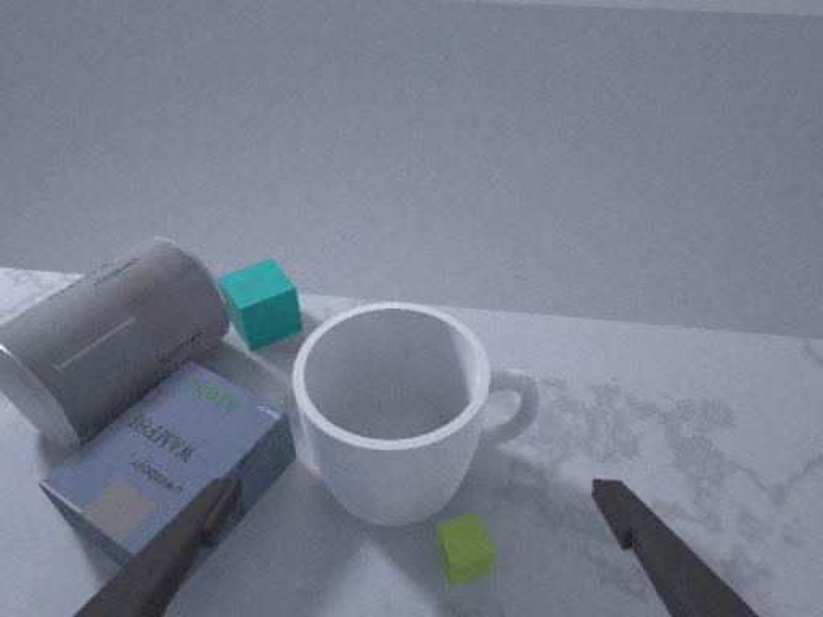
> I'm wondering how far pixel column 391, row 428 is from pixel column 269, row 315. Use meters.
0.110 metres.
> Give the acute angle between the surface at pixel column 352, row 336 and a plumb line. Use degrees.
1°.
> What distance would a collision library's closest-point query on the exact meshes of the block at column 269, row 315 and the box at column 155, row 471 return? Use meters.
0.047 metres.
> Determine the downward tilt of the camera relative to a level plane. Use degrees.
42°.
